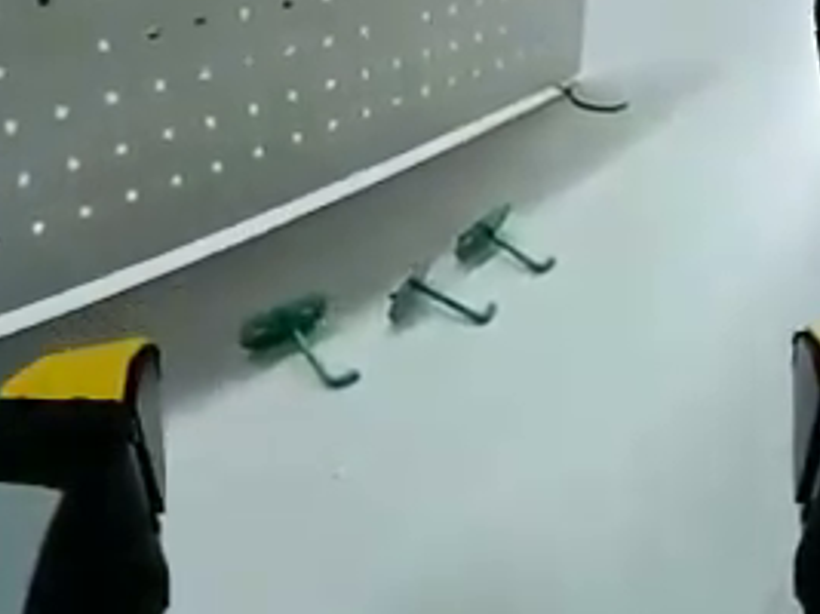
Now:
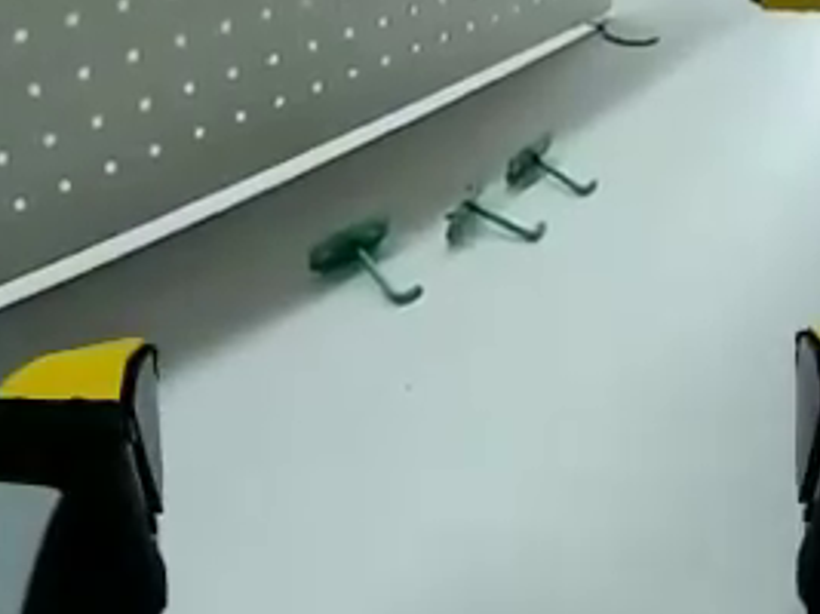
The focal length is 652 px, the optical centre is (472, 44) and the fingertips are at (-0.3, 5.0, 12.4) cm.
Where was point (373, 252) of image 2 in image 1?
[309, 333]
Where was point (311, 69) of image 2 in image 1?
[291, 120]
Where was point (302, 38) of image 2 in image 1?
[283, 88]
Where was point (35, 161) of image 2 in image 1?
[8, 200]
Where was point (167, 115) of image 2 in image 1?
[144, 160]
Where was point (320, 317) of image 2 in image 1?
[254, 398]
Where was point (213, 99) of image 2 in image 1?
[191, 147]
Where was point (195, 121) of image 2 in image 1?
[172, 168]
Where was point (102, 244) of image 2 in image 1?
[57, 296]
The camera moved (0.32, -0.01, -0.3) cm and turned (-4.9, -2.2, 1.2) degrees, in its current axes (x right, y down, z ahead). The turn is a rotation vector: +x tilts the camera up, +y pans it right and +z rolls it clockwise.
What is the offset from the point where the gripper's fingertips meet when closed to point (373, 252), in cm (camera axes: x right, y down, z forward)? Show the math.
Same point in image 1: (309, 333)
Lens distortion: too large to triangulate
Depth by eye ≈ 30.9 cm
Right of the camera ≈ -4.9 cm
Down from the camera ≈ 10.3 cm
From the fingertips = (right, down, depth) − fingertips = (-4.9, 10.3, 30.9) − (-0.3, 5.0, 12.4) = (-4.6, 5.3, 18.5) cm
Would the fingertips close on that exact spot? no
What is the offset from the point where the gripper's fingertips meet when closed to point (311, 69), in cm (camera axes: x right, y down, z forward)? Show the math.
Same point in image 1: (291, 120)
Lens distortion: small
With the camera's turn undone = (291, 120) rotated by (4.9, 2.2, -1.2) degrees = (320, 67)
Shift in x = 320 − 311 = 9 px, too small to triangulate
Depth by eye ≈ 36.0 cm
Right of the camera ≈ -9.1 cm
Down from the camera ≈ 1.4 cm
From the fingertips = (right, down, depth) − fingertips = (-9.1, 1.4, 36.0) − (-0.3, 5.0, 12.4) = (-8.8, -3.6, 23.6) cm
Would the fingertips close on that exact spot? no
